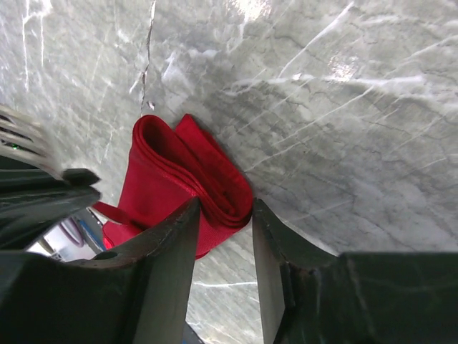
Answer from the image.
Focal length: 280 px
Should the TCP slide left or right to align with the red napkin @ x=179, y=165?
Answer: left
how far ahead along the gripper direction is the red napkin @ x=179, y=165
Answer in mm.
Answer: 21 mm
